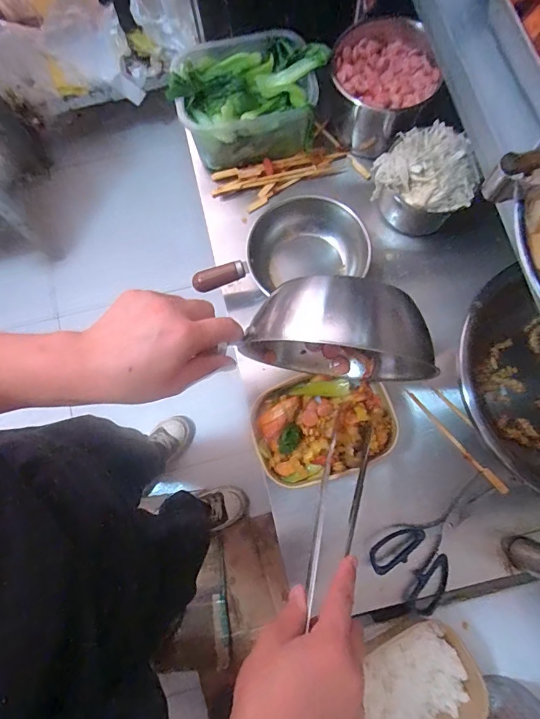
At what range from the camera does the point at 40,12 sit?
141.9 centimetres

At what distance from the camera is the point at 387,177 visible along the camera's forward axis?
0.535 m

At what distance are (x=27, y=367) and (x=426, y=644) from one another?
0.550 m

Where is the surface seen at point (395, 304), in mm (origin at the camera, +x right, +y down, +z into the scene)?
(112, -50, 370)

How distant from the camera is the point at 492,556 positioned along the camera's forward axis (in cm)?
51.5

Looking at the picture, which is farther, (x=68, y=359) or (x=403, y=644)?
(x=403, y=644)

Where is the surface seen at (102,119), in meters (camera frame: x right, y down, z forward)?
(-0.587, -0.841, 1.444)

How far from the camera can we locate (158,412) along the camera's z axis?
4.279 ft

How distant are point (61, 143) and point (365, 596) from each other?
1.673 metres

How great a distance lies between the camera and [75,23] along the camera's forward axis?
1.303 metres

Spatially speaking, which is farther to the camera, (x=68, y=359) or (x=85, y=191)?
(x=85, y=191)

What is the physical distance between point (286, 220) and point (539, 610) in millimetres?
665

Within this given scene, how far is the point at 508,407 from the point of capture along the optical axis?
0.540 m

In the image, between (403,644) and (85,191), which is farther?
(85,191)

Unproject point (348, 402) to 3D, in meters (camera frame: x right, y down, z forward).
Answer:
(0.092, 0.051, 0.482)

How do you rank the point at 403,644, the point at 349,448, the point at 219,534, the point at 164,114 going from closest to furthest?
the point at 349,448, the point at 403,644, the point at 219,534, the point at 164,114

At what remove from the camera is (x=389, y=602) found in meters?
0.494

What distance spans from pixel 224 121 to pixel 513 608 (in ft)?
2.633

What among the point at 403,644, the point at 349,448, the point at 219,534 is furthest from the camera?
the point at 219,534

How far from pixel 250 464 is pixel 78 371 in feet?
3.470

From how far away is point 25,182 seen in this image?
153.5cm

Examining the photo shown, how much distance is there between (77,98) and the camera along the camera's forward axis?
1355mm
